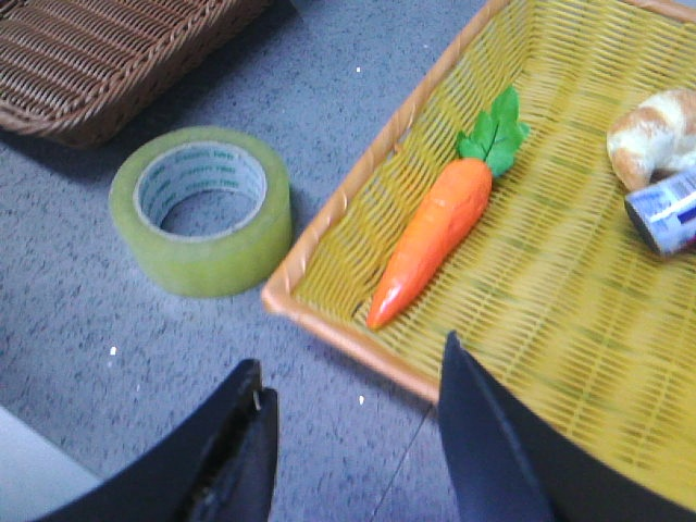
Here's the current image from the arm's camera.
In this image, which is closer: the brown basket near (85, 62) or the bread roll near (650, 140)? the bread roll
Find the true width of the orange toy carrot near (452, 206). 37 mm
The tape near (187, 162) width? 107 mm
